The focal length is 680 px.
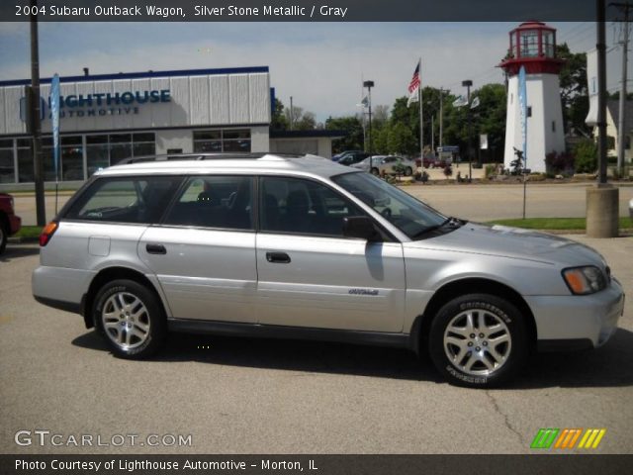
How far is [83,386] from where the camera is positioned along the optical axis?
5.42 metres

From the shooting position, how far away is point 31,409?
494 cm

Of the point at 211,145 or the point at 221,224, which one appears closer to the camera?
the point at 221,224

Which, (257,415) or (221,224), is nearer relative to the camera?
(257,415)

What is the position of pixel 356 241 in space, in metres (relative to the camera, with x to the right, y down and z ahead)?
(0.32, 0.04, 5.39)

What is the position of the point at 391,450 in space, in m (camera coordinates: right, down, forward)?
(0.46, 1.30, 4.15)

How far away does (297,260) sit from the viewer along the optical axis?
17.9 ft

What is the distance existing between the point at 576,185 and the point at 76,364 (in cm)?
3236

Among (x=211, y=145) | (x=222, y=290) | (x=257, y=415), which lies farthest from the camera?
(x=211, y=145)

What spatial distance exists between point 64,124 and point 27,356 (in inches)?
1467

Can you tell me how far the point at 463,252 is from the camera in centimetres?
516

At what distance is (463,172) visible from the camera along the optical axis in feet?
185

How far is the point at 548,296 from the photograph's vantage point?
4.98 meters

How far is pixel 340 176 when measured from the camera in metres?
5.91

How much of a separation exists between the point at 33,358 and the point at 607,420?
15.8 ft

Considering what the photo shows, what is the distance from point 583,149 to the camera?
43000mm

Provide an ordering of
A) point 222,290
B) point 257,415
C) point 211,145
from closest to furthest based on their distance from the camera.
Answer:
1. point 257,415
2. point 222,290
3. point 211,145

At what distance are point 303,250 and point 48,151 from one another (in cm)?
3998

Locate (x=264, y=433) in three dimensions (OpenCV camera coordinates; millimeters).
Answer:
(-339, 1281, 4434)

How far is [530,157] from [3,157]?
3422 centimetres

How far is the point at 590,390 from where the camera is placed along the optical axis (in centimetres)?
509

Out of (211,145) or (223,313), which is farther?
(211,145)

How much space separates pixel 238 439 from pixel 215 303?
1608mm
